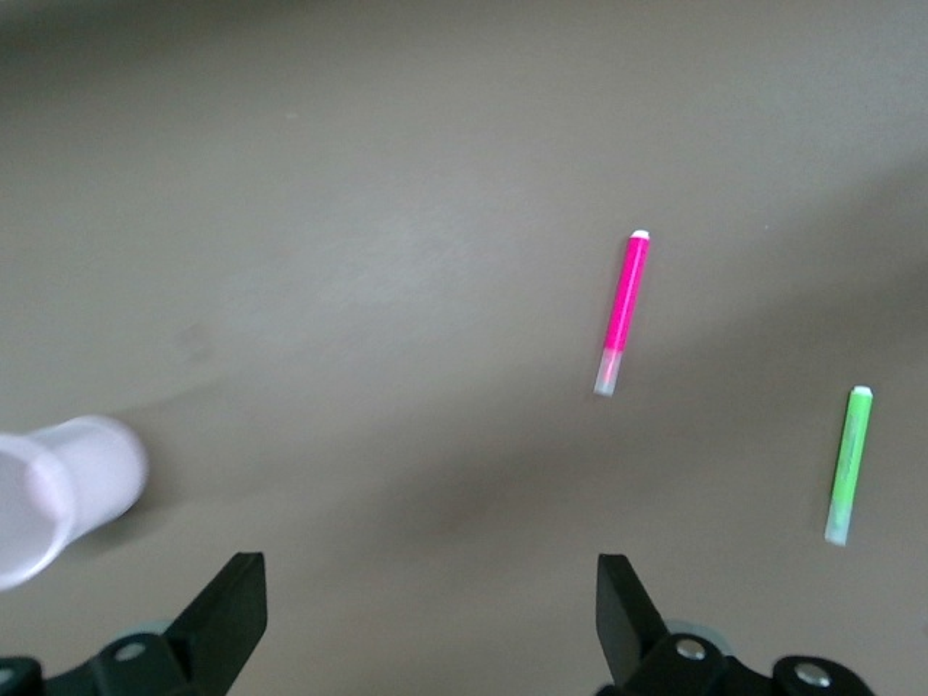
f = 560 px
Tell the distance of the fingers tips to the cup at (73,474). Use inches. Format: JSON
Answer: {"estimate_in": 11.7}
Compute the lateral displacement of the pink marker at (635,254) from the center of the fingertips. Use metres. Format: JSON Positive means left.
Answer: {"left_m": -0.141}
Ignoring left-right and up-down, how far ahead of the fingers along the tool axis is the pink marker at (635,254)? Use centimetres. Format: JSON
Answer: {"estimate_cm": 28.7}
